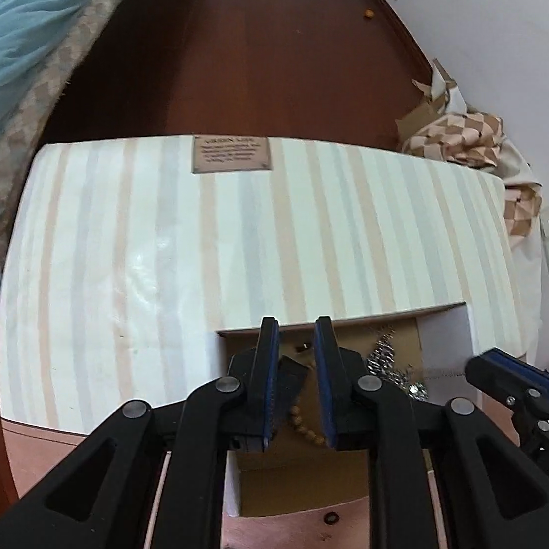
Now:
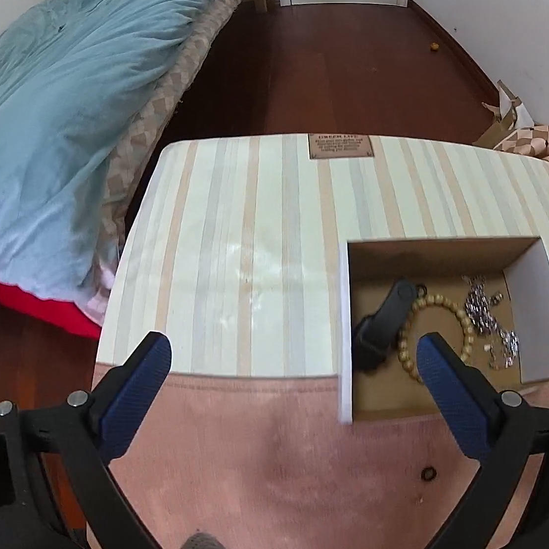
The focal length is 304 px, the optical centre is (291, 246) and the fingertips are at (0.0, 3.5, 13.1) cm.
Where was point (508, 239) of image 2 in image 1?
[424, 309]
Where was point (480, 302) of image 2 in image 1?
[384, 359]
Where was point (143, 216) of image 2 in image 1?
[16, 248]
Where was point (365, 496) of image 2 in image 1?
[272, 538]
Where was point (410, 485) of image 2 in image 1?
[315, 528]
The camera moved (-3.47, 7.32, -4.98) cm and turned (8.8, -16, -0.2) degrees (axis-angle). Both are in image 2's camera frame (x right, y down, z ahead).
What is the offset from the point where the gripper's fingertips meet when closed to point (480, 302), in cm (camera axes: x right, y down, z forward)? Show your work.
Same point in image 1: (384, 359)
Lens distortion: large, but it mostly cancels out here
Without the rotation = (384, 359) rotated by (-8.8, 16, 0.2) degrees = (501, 439)
Disparity in y = 439 - 302 = 137 px
Pixels from centre = 439 - 246 = 193 px
Depth = (focal length * move down - pixels from centre * move ahead) / disparity = (304 * 7.32 - 193 * (-4.98)) / 137 = (2225.28 - (-961.14)) / 137 = 3186.42 / 137 = 23.3 cm
Right of the camera ~ 17.0 cm
Down from the camera ~ 5.1 cm
From the fingertips = (right, down, depth) - fingertips = (17.0, 5.1, 23.3) - (0.0, 3.5, 13.1) = (17.0, 1.6, 10.2) cm
Between the fingers? no
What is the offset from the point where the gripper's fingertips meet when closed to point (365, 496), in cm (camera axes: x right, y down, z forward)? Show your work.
Same point in image 1: (272, 538)
Lens distortion: too large to triangulate
Depth ~ 17.7 cm
Right of the camera ~ 5.9 cm
Down from the camera ~ 20.2 cm
From the fingertips = (right, down, depth) - fingertips = (5.9, 20.2, 17.7) - (0.0, 3.5, 13.1) = (5.9, 16.7, 4.6) cm
Between the fingers? no
